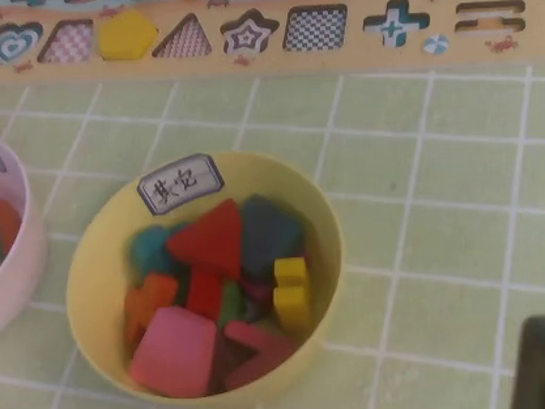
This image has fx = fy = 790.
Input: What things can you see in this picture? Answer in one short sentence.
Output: There is a yellow bowl of colourful blocks, part of a pale pink bowl, and a wooden shape puzzle board on a green checked surface.
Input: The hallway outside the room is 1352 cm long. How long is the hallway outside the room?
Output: 1352 cm
Input: Is point x=507, y=196 nearer the camera than point x=179, y=34, or is it the reverse?
Output: Measured from the camera, the closer of point x=507, y=196 and point x=179, y=34 is point x=507, y=196.
Input: the depth at point x=271, y=362 (millimetres)?
Output: The z-distance from the camera to point x=271, y=362 is 324 mm.
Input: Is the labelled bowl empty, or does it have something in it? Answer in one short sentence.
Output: It has a number of colourful blocks in it.
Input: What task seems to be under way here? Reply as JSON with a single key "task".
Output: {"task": "sorting colourful shaped blocks"}
